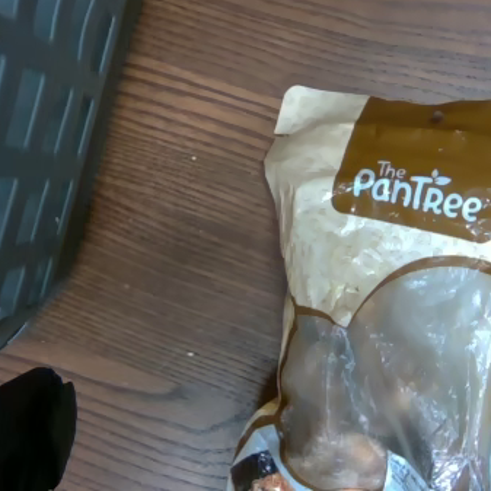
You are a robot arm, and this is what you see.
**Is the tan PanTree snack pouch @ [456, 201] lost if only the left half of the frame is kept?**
yes

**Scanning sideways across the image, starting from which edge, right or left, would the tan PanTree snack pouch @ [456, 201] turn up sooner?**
right

